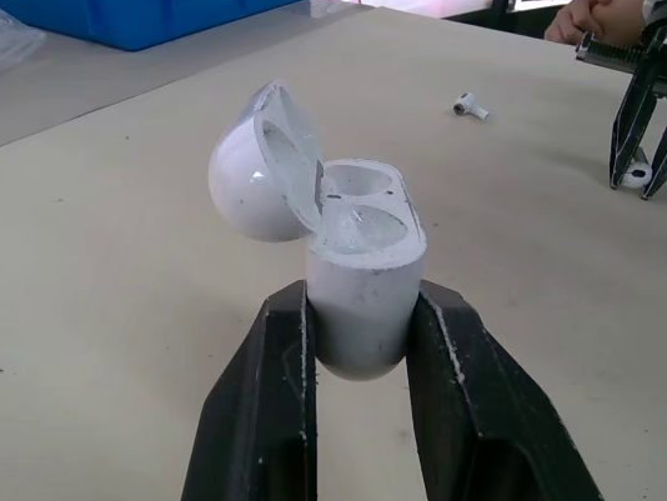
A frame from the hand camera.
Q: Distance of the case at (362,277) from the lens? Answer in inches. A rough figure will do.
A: 3 in.
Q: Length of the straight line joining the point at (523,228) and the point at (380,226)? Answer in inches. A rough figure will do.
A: 7 in.
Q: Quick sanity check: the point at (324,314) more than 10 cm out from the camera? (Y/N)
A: N.
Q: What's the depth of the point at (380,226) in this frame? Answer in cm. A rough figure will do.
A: 8 cm.
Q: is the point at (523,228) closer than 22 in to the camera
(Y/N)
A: Y.
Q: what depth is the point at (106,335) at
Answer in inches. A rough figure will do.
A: 6 in.
